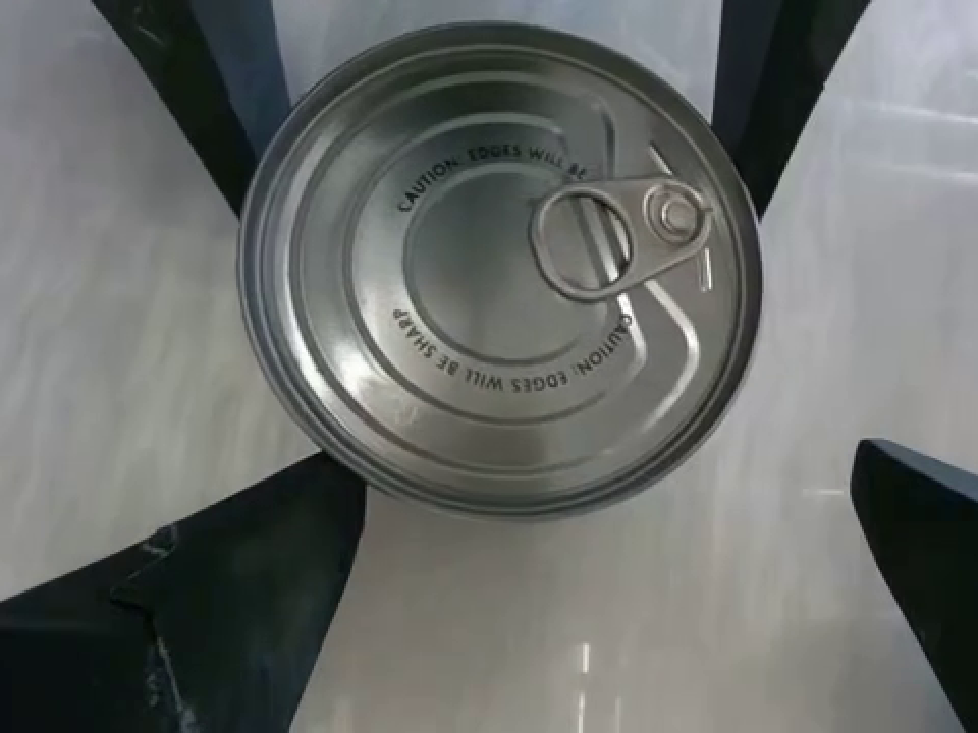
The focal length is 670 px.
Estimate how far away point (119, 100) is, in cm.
13.6
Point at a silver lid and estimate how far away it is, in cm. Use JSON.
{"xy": [500, 257], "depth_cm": 9.2}
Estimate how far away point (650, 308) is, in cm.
9.2
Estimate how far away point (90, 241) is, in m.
0.128
